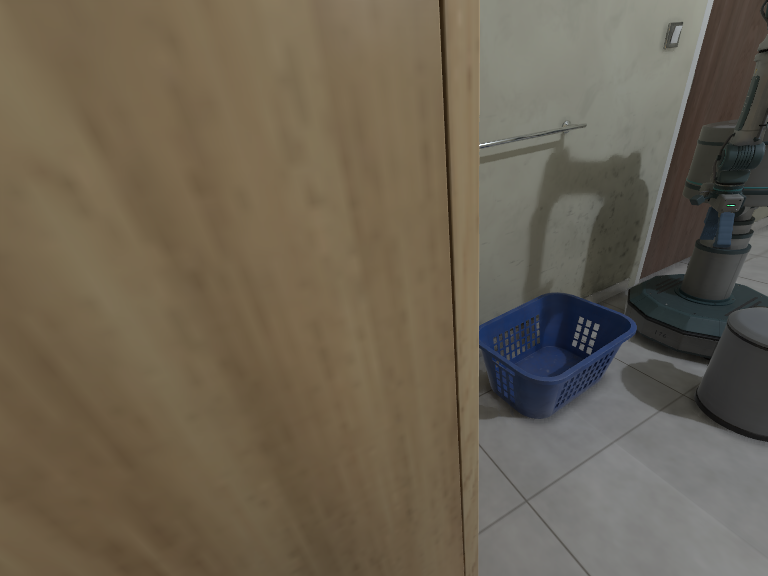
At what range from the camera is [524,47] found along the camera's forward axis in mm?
1044

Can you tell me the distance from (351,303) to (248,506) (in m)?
0.12

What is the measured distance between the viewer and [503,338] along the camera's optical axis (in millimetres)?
1394

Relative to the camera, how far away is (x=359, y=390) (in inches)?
6.63

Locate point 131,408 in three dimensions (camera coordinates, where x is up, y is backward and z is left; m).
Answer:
(-0.047, -0.122, 0.099)

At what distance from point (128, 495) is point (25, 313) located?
0.297 ft

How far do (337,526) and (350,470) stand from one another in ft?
0.16

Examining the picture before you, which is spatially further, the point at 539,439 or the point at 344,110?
the point at 539,439

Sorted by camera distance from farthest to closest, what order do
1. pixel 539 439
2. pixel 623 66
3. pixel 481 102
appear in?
pixel 623 66
pixel 539 439
pixel 481 102

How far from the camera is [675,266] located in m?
2.05

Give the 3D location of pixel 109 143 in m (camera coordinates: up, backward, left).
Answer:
(0.043, -0.092, 0.081)

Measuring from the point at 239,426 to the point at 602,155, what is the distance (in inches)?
68.87

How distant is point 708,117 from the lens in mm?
1630

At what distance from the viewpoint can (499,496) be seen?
979 mm

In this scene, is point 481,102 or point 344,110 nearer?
point 344,110

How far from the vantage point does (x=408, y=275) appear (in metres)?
0.15

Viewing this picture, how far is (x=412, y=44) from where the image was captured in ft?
0.38

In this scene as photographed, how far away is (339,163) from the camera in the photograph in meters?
0.12

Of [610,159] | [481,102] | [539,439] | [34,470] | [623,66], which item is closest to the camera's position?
[34,470]

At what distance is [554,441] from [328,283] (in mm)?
1288

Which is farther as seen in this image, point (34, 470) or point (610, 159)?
point (610, 159)

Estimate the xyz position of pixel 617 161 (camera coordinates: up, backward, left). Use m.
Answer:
(0.587, -1.442, -1.084)

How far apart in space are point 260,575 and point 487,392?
1.30 meters
